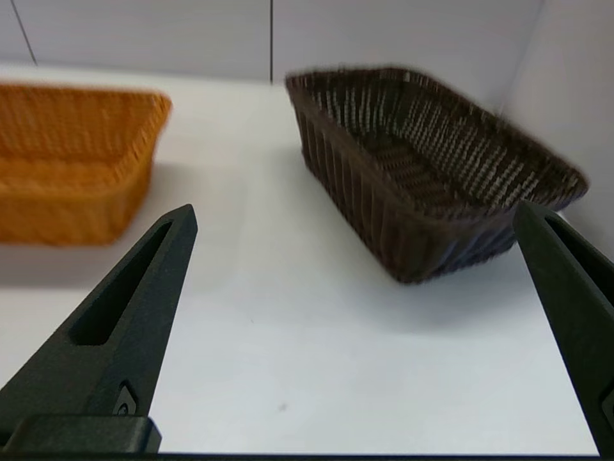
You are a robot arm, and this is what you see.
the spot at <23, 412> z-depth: 0.064 metres
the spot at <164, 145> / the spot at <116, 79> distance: 0.243 metres
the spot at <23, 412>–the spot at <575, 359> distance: 0.108 metres
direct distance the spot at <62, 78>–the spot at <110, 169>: 0.324 metres
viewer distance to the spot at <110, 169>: 0.482 metres
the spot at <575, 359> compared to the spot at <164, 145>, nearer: The spot at <575, 359>
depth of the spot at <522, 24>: 0.644 metres
